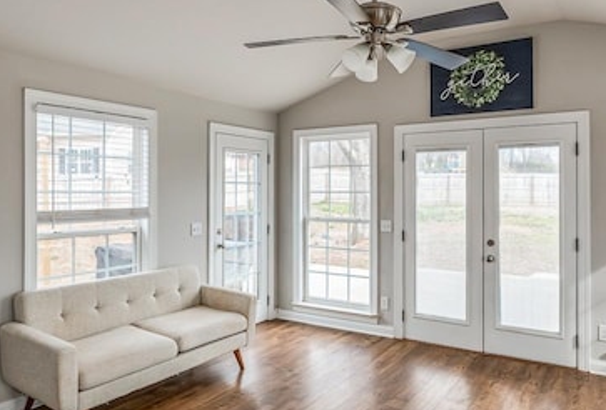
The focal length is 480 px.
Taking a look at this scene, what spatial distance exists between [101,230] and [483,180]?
319cm

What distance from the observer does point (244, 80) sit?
14.7 ft

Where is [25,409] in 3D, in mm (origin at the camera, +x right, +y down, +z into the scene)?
(-1765, 1318, 3368)

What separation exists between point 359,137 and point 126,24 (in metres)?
2.43

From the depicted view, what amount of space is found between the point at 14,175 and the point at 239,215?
215cm

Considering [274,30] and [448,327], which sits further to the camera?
[448,327]

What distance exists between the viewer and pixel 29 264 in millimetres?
3456

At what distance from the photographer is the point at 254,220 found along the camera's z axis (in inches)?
209

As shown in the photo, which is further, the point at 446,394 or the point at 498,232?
the point at 498,232

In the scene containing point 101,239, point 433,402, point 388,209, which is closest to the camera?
point 433,402

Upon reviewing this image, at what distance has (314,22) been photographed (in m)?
3.64

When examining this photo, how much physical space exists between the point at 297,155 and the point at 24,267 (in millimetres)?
2797

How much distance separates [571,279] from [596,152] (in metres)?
1.05

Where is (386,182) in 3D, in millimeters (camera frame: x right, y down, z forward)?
(852, -229, 4731)

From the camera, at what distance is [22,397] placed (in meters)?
3.41

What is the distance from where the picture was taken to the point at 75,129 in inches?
146

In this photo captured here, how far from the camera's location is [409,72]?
4.54 meters

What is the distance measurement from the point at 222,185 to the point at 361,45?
2.89 m

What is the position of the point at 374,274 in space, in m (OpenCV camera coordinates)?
(0.75, 0.70, 4.84)

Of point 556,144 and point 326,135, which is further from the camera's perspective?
point 326,135

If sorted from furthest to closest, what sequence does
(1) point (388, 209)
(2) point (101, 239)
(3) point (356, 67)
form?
(1) point (388, 209)
(2) point (101, 239)
(3) point (356, 67)

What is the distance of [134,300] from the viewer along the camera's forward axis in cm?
389

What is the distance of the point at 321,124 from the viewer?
5.14m
